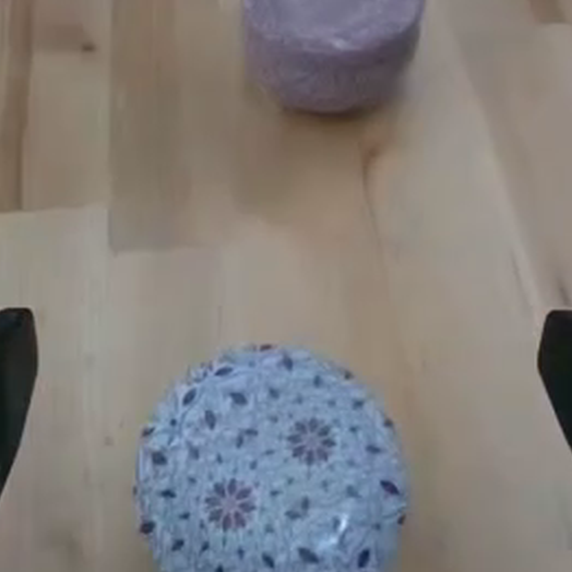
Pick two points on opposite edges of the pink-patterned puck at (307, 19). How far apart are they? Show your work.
Actual span ≈ 5.7 cm
Edges: (243, 19), (420, 19)
Apparent span = 420 - 243 = 177 px
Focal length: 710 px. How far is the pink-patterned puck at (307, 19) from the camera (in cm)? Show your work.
Depth = focal length · actual span / apparent span = 710 · 5.7 / 177 = 22.9 cm
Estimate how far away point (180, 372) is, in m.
0.21
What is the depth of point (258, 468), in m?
0.15
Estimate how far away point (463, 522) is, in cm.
18.2
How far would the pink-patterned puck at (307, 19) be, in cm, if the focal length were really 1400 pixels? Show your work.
Depth = focal length · actual span / apparent span = 1400 · 5.7 / 177 = 45.1 cm
